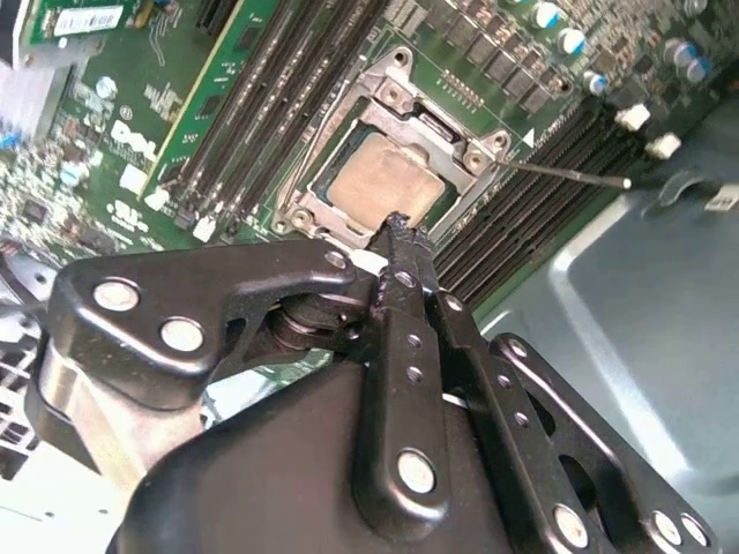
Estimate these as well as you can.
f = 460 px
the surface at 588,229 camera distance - 0.223 meters
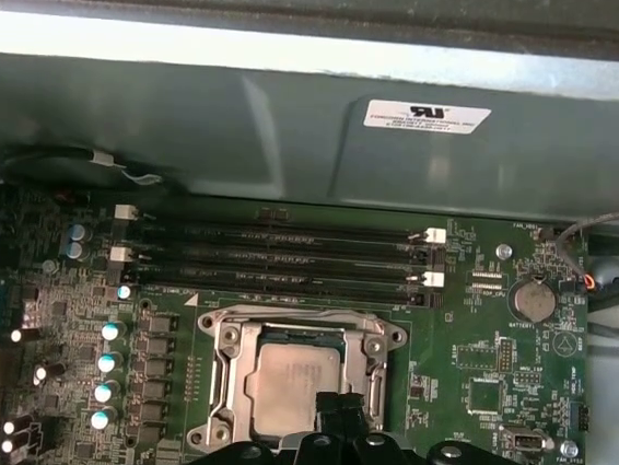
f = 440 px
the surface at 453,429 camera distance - 0.208 meters
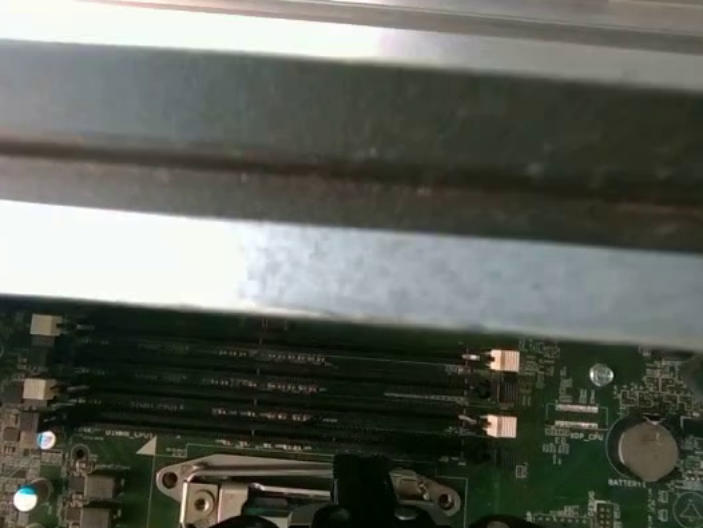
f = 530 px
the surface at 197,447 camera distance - 0.177 meters
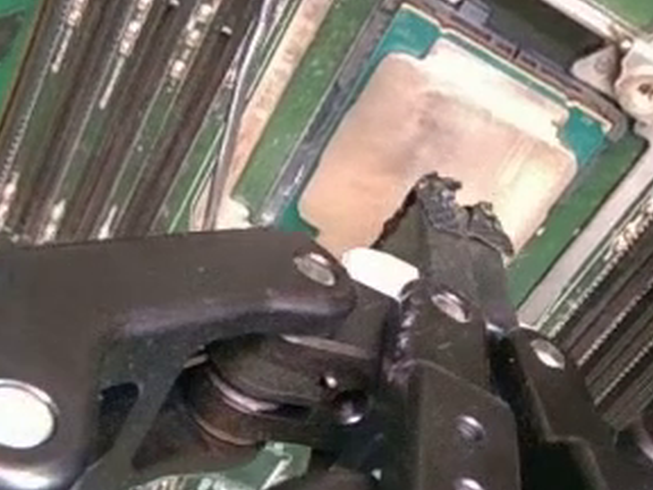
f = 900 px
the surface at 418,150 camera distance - 0.168 meters
